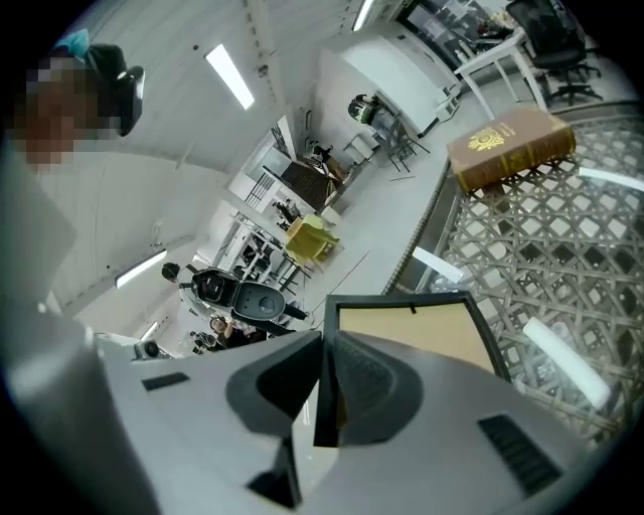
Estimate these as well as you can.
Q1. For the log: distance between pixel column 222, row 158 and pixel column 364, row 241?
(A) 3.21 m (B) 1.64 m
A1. A

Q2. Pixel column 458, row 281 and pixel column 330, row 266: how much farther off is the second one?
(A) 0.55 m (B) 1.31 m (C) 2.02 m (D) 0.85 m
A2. C

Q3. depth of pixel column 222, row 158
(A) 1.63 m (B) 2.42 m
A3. B

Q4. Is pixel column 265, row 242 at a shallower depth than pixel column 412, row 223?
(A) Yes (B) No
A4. B

